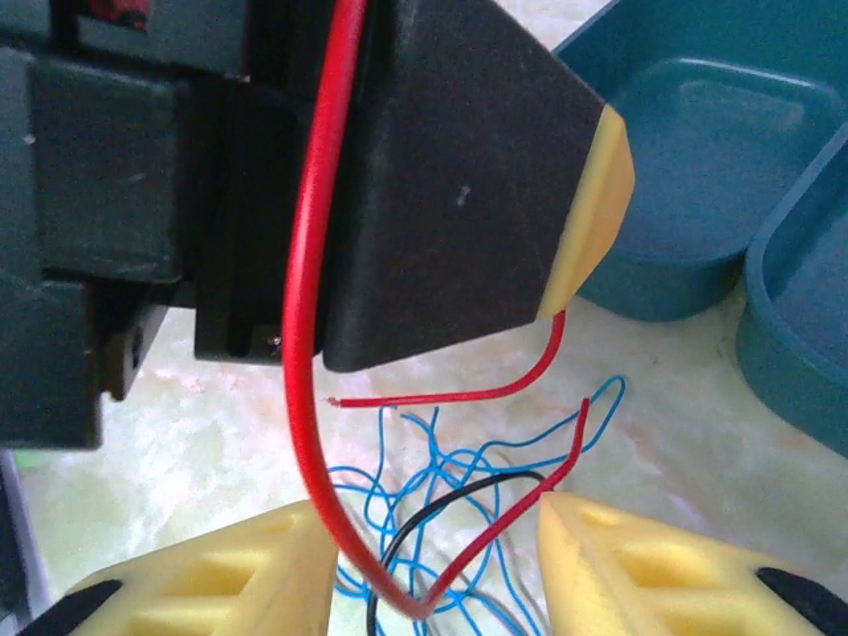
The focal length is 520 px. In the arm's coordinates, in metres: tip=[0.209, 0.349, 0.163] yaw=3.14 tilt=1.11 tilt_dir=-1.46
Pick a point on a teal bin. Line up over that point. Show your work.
Teal bin: at (729, 89)
Spot straight below the gripper: (521, 627)
Gap right in the picture ~ 0.181 m
Gap up in the picture ~ 0.307 m
Picture right, in the arm's axes = (cos(yaw), sin(yaw)) = (cos(3.14), sin(3.14)) = (-1.000, 0.002)
Picture up, in the arm's axes = (-sin(yaw), cos(yaw)) = (-0.002, -1.000)
Move = gap right * picture right + gap up * picture up = 0.181 * (-1.000, 0.002) + 0.307 * (-0.002, -1.000) = (-0.182, -0.307) m
Target = tip + move = (0.209, 0.349) + (-0.182, -0.307) = (0.027, 0.042) m
Distance to move = sqrt((-0.182)**2 + (-0.307)**2) = 0.357 m
Lined up already (within 0.02 m)? 0.357 >= 0.02, so no
